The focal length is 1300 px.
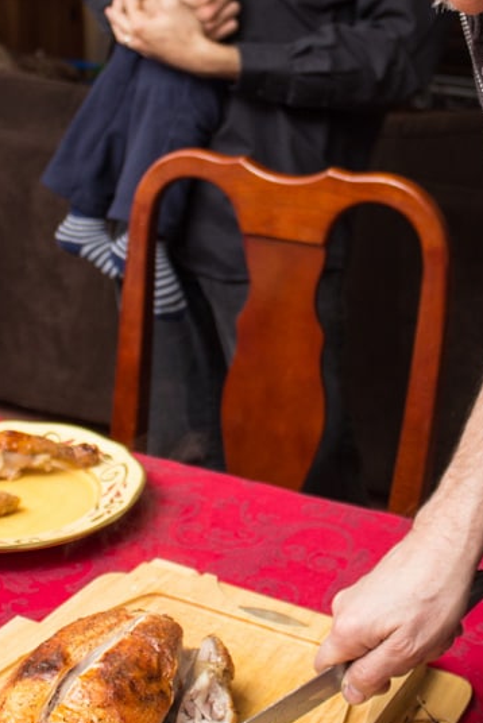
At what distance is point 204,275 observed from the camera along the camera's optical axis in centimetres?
225

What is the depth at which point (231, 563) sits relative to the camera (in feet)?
4.26

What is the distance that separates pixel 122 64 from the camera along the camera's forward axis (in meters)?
2.34

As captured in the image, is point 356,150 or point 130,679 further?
point 356,150

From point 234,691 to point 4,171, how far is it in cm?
253

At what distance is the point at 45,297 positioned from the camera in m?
3.49

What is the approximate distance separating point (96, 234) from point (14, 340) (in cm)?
125

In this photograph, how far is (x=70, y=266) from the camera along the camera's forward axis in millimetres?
3399

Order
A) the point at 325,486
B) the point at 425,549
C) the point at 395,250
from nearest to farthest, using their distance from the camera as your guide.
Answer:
the point at 425,549 < the point at 325,486 < the point at 395,250

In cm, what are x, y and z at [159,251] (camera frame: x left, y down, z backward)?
(14, -19, -223)

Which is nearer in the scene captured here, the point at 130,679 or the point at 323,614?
the point at 130,679

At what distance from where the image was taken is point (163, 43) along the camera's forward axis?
7.12 ft

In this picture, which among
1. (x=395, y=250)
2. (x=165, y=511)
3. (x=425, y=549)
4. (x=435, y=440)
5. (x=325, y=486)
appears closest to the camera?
(x=425, y=549)

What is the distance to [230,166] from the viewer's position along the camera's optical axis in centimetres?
177

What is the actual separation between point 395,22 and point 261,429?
0.77m

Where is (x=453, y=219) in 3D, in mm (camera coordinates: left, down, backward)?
(-464, -310, -2815)

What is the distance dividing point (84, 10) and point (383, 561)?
7.30 metres

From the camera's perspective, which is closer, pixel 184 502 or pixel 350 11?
pixel 184 502

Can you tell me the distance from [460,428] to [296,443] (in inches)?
53.4

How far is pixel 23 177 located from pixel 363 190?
1.86m

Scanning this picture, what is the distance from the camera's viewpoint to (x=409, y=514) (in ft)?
5.39

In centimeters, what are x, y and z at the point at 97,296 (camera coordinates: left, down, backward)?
(37, -17, -341)

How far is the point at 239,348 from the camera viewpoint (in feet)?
5.92
